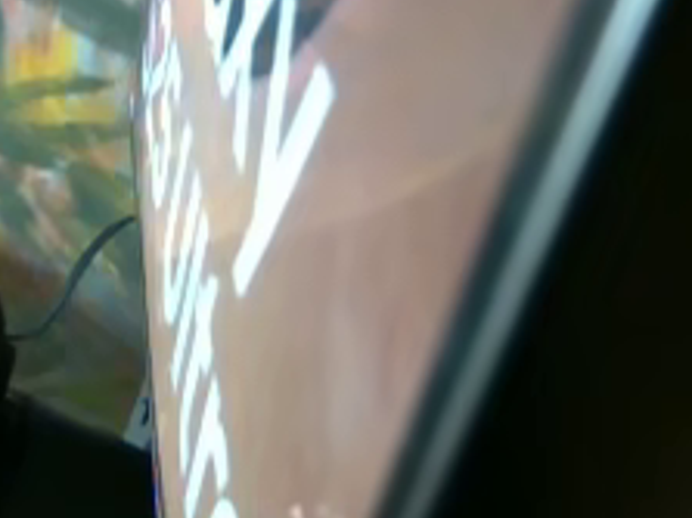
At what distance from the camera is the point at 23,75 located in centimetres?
113.1

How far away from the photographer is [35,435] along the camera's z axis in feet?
1.050

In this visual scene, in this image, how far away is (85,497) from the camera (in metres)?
0.321

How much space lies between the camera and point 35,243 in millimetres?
1487
